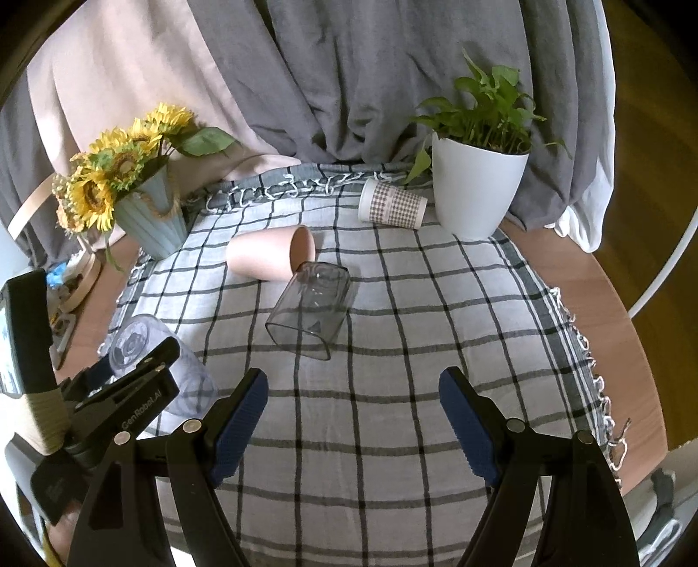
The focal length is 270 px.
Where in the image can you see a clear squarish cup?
(312, 316)

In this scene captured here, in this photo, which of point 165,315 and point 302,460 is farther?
point 165,315

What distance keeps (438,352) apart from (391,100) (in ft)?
1.217

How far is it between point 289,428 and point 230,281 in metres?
0.228

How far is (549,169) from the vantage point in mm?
304

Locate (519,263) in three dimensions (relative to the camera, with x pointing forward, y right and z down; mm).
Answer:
(331, 242, -51)

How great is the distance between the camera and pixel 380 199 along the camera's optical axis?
14.25 inches

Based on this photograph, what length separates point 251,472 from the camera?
8.04 inches

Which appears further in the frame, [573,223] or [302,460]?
[573,223]

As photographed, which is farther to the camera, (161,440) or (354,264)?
(354,264)

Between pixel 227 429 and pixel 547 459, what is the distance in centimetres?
9.9

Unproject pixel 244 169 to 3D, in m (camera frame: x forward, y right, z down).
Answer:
(0.484, -0.227, -0.272)

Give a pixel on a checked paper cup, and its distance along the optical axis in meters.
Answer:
(392, 204), 0.362 meters

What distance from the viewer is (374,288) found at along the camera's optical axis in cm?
33.2

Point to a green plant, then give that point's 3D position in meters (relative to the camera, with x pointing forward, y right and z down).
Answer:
(475, 188), at (0.300, 0.159, -0.143)

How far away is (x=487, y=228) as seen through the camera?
35.7 cm

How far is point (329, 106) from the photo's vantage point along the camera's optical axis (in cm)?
37.4

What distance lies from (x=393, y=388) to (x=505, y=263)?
0.243m

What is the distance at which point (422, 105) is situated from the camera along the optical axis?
243 millimetres

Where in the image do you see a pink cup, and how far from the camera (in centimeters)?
(270, 254), 30.2 centimeters

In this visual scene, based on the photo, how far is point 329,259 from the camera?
0.369 m
